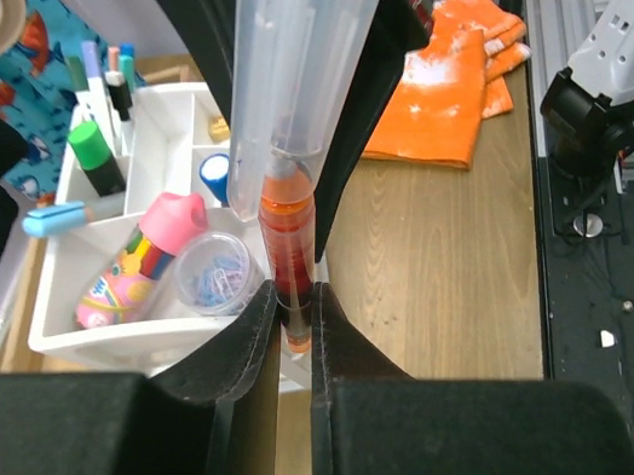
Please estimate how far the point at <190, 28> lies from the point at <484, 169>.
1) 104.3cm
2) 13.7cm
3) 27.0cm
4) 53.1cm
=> 4
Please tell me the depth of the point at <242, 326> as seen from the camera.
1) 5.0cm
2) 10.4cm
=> 2
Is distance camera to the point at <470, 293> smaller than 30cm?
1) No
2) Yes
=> 1
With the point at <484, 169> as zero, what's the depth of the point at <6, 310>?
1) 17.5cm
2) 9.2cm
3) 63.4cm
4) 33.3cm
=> 2
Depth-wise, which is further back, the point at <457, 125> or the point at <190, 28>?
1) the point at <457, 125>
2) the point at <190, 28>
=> 1
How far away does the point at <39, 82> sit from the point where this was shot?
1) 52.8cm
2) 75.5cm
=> 1
